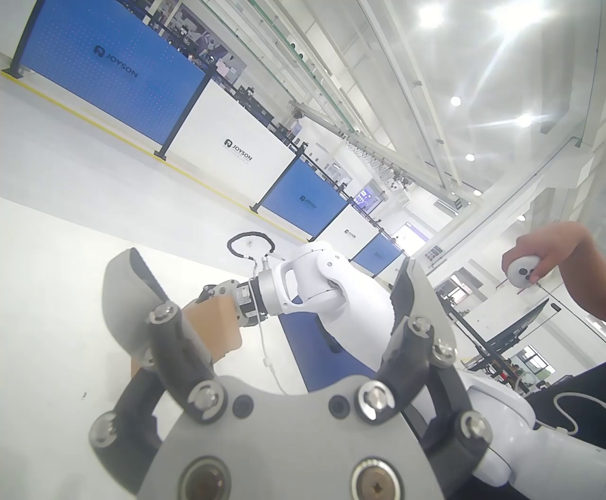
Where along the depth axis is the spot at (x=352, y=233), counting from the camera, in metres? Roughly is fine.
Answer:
4.8
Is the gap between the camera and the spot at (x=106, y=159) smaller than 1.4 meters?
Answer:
no
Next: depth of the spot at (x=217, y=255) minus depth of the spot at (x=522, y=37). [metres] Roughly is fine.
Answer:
-0.6
